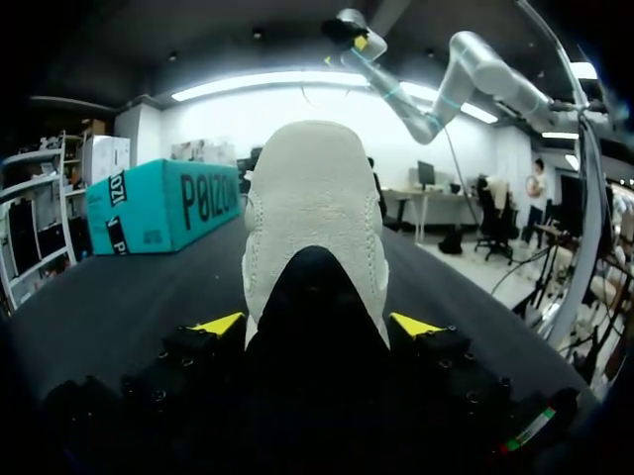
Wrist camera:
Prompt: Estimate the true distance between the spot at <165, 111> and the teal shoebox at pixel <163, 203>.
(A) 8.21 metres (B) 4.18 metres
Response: B

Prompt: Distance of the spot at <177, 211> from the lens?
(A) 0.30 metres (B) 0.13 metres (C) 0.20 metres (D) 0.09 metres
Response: A

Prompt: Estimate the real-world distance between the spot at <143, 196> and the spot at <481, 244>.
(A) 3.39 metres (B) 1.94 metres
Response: A

